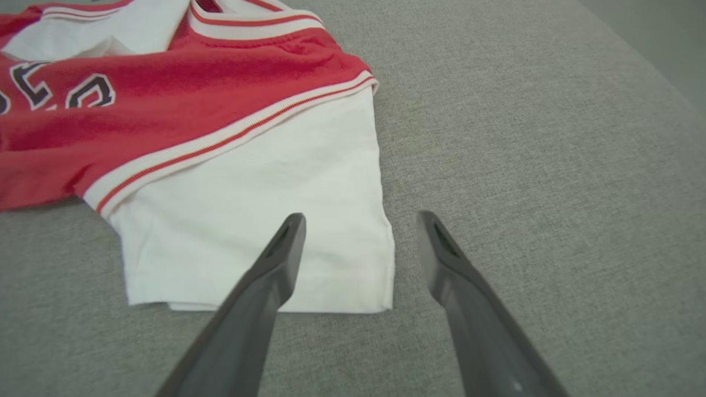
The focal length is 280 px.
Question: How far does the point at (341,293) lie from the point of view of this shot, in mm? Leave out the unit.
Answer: 124

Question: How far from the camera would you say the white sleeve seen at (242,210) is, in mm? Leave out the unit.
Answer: 134

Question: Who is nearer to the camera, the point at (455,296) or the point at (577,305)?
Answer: point at (455,296)

